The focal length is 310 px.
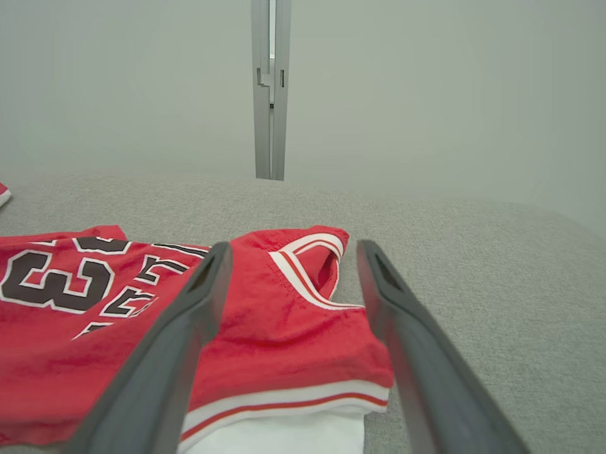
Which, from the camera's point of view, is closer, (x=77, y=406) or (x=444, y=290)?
(x=77, y=406)

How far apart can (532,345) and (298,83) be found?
63.8cm

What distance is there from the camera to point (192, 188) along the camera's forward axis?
1.434ft

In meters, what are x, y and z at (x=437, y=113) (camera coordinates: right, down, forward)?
(0.293, -0.250, 0.700)

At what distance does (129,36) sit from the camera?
67.6 centimetres

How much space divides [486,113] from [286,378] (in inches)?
28.95

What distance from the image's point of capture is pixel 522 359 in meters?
0.237

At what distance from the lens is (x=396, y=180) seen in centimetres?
78.5

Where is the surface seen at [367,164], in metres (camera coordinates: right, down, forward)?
(0.155, -0.153, 0.772)

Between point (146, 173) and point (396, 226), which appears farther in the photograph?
point (146, 173)

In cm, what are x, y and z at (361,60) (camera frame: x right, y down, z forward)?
(12.2, -35.2, 66.1)

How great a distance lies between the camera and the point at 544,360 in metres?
0.238

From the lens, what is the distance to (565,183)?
29.48 inches

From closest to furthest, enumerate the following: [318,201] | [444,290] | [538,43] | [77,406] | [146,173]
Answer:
[77,406]
[444,290]
[318,201]
[146,173]
[538,43]

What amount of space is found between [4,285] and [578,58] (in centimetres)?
94.4

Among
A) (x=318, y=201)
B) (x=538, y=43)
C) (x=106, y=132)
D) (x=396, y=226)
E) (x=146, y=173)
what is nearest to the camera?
(x=396, y=226)

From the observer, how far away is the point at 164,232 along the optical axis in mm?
326

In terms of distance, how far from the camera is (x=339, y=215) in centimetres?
39.0

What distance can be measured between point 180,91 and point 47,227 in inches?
20.43

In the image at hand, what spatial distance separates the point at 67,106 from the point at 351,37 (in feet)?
2.405

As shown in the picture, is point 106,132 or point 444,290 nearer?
point 444,290

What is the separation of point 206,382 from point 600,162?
0.934m

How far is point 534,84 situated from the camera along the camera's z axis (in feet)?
2.142
